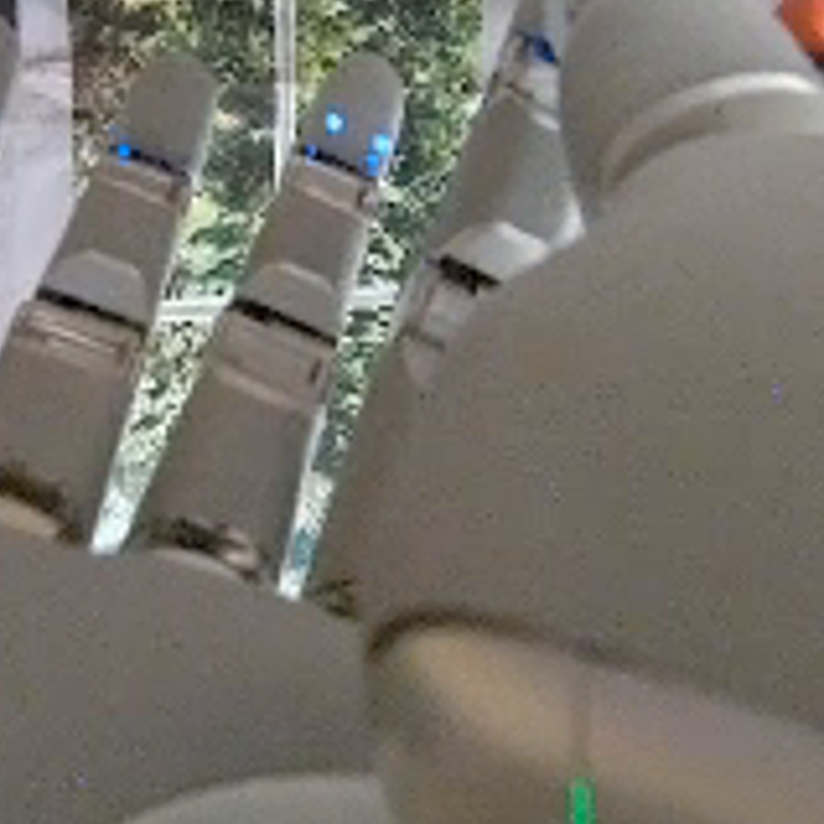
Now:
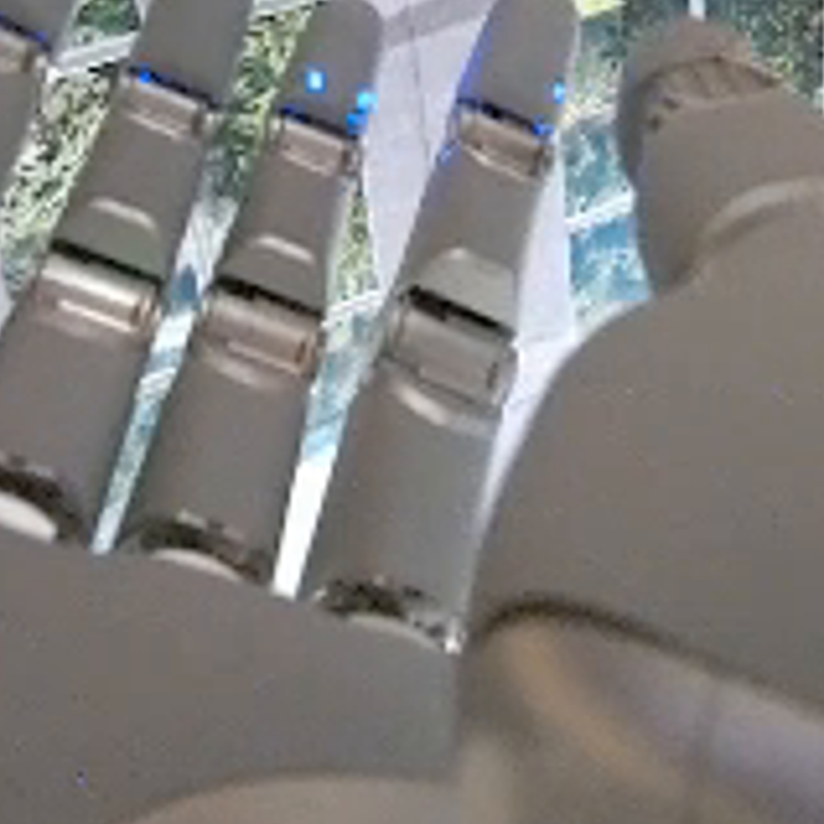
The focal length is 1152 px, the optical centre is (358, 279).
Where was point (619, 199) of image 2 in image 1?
hidden
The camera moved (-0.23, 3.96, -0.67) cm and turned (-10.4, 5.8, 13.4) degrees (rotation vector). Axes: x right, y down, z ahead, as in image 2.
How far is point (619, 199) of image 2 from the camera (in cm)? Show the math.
Match in image 1: hidden, so can't triangulate
Estimated depth ≈ 84.3 cm
